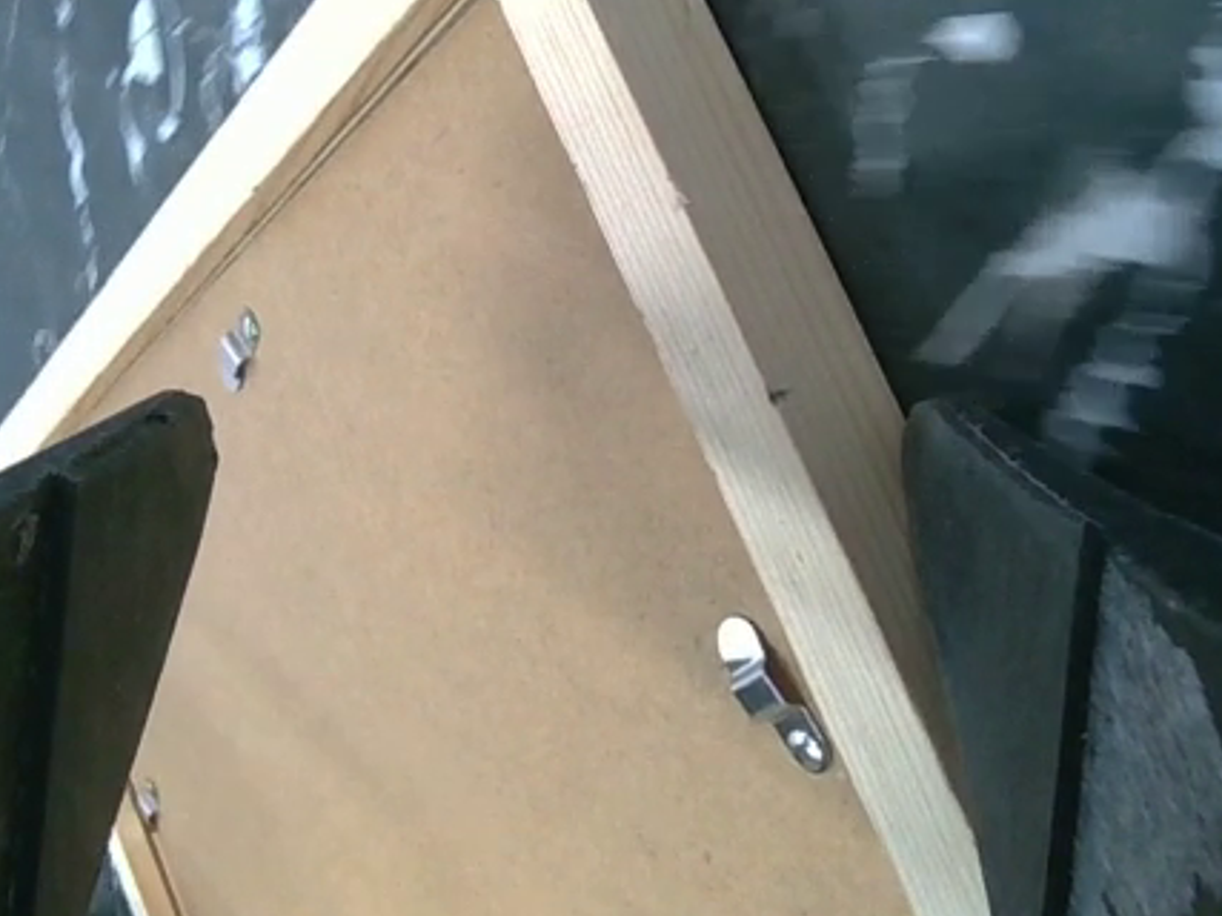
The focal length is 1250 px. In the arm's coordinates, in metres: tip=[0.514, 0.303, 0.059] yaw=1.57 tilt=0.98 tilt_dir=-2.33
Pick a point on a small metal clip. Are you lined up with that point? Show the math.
Small metal clip: pixel (236, 347)
Spot straight below the gripper: (748, 352)
Gap right in the picture ≈ -0.132 m
Gap up in the picture ≈ -0.028 m
Picture right, in the arm's axes = (cos(yaw), sin(yaw)) = (cos(1.57), sin(1.57)) = (0.001, 1.000)
Picture up, in the arm's axes = (-sin(yaw), cos(yaw)) = (-1.000, 0.001)
Move = gap right × picture right + gap up × picture up = -0.132 × (0.001, 1.000) + (-0.028) × (-1.000, 0.001) = (0.028, -0.132) m
Target = tip + move = (0.514, 0.303) + (0.028, -0.132) = (0.542, 0.171) m
Distance to move = √(0.028² + (-0.132)²) = 0.135 m
Lined up (within 0.02 m)? 0.135 ≥ 0.02, so no
